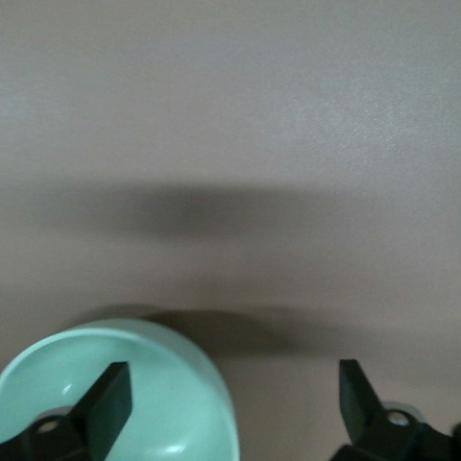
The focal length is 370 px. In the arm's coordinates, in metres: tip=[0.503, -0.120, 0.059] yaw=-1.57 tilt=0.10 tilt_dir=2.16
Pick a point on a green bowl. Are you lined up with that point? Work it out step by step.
Green bowl: at (181, 394)
Going straight down, the gripper lands at: (249, 316)
Offset right in the image ≈ -0.041 m
Offset up in the image ≈ -0.047 m
Image right, in the arm's axes = (cos(yaw), sin(yaw)) = (cos(-1.57), sin(-1.57)) = (0.001, -1.000)
Image up, in the arm's axes = (-sin(yaw), cos(yaw)) = (1.000, 0.001)
Move = offset right × image right + offset up × image up = -0.041 × (0.001, -1.000) + (-0.047) × (1.000, 0.001) = (-0.047, 0.041) m
New position = tip + move = (0.503, -0.120) + (-0.047, 0.041) = (0.456, -0.079) m
Distance to move = √((-0.047)² + 0.041²) = 0.062 m
Lined up (within 0.02 m)? 0.062 ≥ 0.02, so no
